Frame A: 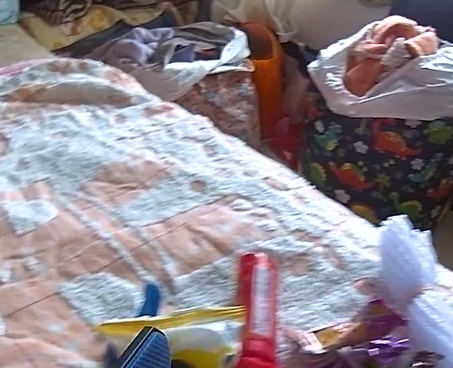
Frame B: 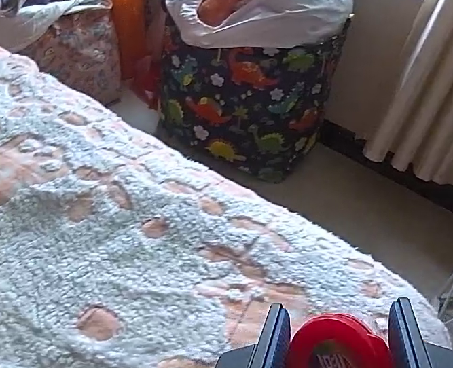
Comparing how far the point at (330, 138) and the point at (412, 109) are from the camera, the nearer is the point at (412, 109).
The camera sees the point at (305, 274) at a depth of 286 mm.
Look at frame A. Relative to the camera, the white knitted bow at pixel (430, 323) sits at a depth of 242 mm.
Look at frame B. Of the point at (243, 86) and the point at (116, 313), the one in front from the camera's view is the point at (116, 313).
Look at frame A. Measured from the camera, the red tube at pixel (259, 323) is 239 mm away.
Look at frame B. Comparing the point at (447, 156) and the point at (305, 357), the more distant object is the point at (447, 156).
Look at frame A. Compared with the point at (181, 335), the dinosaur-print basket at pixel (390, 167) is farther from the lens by 898 mm.
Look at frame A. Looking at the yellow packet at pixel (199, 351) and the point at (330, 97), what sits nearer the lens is the yellow packet at pixel (199, 351).
